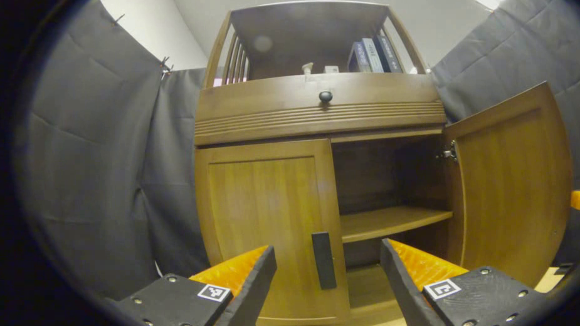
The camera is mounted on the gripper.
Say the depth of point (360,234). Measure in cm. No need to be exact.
15

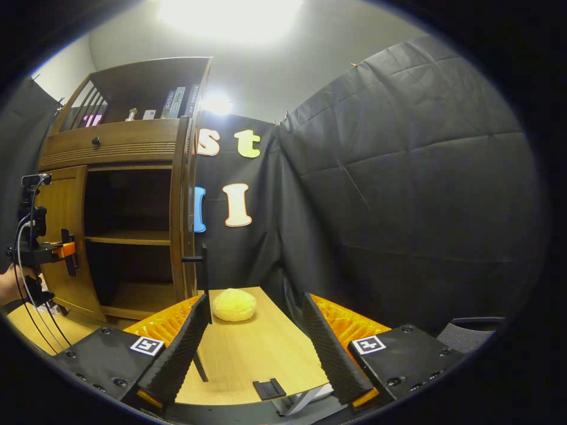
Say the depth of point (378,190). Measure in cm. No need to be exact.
61

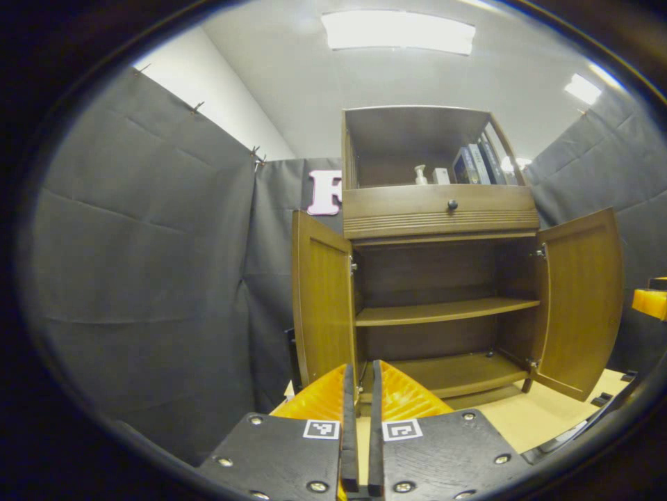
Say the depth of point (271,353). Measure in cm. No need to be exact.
39

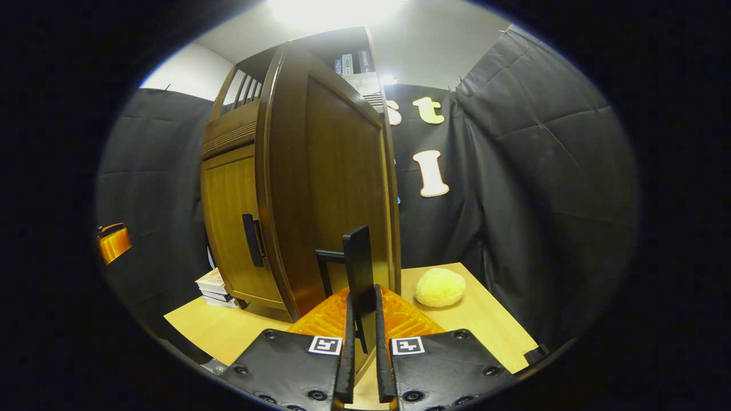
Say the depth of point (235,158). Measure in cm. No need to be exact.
36

